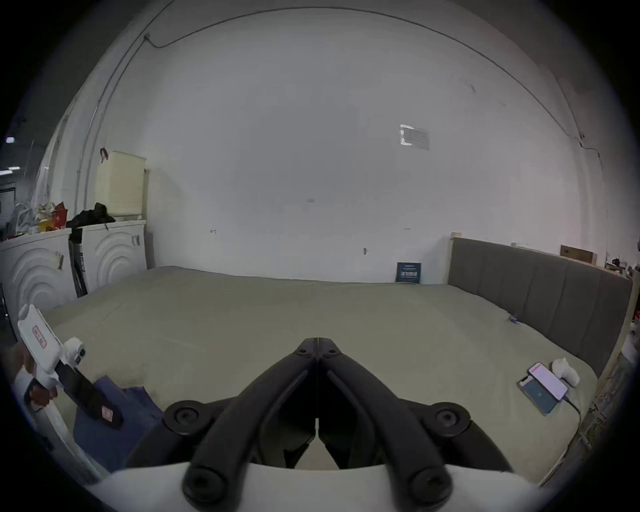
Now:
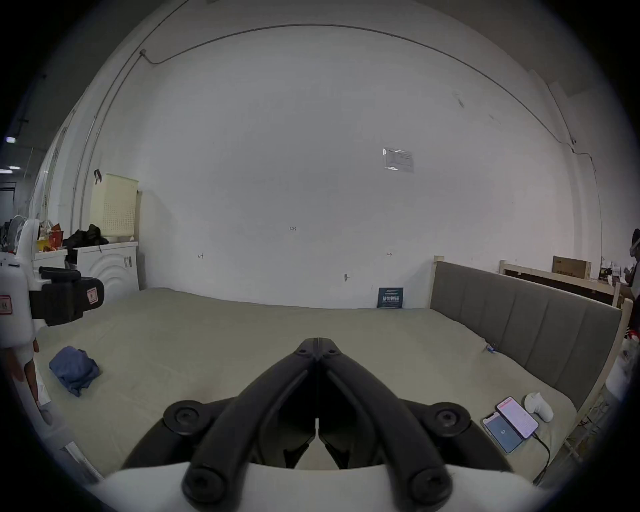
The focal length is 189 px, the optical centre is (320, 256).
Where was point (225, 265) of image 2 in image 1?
[239, 240]
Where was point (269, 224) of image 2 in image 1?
[286, 197]
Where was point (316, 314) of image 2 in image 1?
[336, 287]
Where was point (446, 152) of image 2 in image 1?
[460, 133]
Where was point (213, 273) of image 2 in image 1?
[225, 249]
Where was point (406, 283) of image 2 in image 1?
[424, 258]
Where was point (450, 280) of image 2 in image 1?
[468, 256]
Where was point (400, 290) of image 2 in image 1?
[418, 265]
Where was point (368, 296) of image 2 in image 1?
[387, 270]
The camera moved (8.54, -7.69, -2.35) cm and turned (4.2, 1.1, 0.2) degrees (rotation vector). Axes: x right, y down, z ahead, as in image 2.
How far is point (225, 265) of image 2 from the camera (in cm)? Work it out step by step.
In image 1: (239, 240)
Lens distortion: too large to triangulate
Estimated depth ≈ 112.7 cm
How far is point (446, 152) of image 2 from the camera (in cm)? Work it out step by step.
In image 1: (460, 133)
Lens distortion: too large to triangulate
Estimated depth ≈ 108.9 cm
